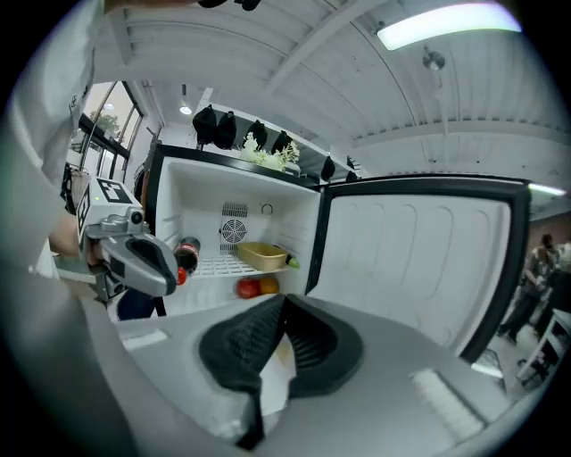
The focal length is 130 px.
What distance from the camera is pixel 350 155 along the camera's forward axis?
245.3cm

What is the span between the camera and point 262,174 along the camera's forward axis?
28.2 centimetres

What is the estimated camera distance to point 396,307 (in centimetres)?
18.2

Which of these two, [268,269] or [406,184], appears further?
[268,269]

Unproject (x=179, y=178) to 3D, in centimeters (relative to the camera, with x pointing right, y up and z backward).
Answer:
(-26.1, 12.0, -26.7)

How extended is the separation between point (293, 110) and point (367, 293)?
7.725 ft

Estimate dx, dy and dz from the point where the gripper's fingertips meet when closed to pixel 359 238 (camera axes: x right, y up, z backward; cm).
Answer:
(16.0, 3.0, -15.7)

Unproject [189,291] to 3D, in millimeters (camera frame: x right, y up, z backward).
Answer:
(-351, -230, -399)

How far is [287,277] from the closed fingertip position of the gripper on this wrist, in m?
0.394

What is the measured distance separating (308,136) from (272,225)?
2.493 m

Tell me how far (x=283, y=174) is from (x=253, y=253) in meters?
0.231

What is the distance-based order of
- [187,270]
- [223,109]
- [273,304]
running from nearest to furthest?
[273,304] → [187,270] → [223,109]

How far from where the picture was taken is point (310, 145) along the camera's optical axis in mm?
1137

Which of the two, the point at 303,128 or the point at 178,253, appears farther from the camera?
the point at 303,128

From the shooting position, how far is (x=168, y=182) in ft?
0.667

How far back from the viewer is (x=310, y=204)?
404 millimetres

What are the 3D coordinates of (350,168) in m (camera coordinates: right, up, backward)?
(0.786, 0.740, -1.494)

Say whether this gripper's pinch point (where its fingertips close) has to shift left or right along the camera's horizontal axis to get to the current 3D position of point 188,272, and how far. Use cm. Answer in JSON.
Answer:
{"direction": "left", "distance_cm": 20.1}

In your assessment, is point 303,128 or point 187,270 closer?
point 187,270

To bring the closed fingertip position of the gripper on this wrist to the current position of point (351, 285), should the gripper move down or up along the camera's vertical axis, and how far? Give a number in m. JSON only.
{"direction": "down", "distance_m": 0.074}

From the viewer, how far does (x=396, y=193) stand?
0.196 metres

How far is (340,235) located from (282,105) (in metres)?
2.172

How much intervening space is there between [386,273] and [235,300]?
496 millimetres

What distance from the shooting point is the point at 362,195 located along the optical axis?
0.839ft

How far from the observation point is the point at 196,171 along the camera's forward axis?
0.794ft

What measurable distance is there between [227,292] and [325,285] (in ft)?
1.220

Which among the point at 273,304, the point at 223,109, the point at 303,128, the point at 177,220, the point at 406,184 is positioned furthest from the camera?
the point at 303,128
